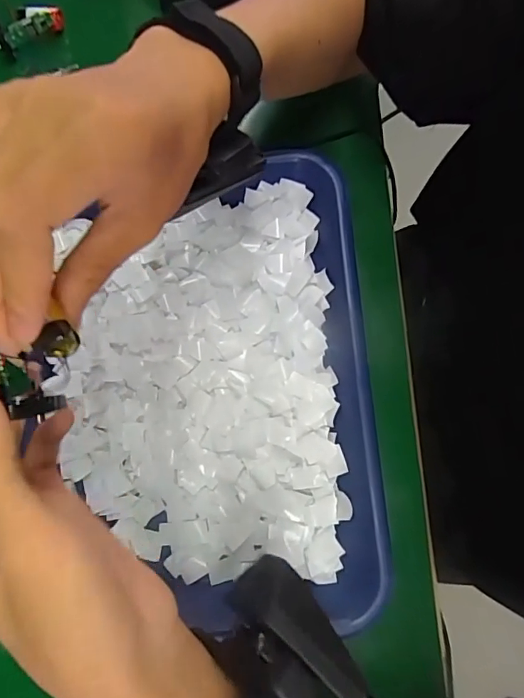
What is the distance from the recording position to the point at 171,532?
339mm

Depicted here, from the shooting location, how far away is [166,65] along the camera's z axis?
0.669 ft

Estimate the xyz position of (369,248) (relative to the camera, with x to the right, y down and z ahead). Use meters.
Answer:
(0.084, -0.081, 0.408)

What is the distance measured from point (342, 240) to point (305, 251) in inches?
1.22

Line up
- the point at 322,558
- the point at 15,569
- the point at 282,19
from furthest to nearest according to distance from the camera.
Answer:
the point at 322,558, the point at 282,19, the point at 15,569

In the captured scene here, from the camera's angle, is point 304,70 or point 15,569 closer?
point 15,569

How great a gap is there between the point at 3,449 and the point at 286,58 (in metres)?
0.29

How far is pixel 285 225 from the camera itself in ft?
1.25

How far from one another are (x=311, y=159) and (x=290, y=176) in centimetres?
1.9

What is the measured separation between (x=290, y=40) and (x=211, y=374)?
22.3cm

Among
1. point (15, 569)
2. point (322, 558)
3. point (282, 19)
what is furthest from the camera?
point (322, 558)

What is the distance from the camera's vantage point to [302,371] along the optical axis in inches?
13.98

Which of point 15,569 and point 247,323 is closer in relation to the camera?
point 15,569

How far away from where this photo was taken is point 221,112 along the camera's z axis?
224 mm

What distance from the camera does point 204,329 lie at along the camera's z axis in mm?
355

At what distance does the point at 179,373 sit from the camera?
0.35 metres

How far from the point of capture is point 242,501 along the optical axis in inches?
13.35

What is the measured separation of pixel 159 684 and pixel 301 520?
182mm

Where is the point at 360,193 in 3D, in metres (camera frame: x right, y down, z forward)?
(0.075, -0.124, 0.400)

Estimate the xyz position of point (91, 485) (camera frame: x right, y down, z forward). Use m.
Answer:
(-0.126, 0.100, 0.340)

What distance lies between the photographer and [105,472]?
1.115 feet

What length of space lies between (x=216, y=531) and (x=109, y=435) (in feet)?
0.33
